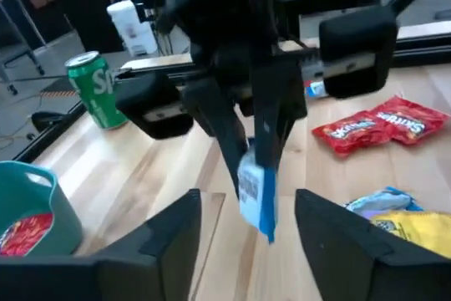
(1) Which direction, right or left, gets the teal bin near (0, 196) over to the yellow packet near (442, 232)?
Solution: right
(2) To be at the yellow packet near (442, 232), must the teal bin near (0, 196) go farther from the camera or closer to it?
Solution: closer
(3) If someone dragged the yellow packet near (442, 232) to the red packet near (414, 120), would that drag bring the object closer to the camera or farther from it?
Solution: farther
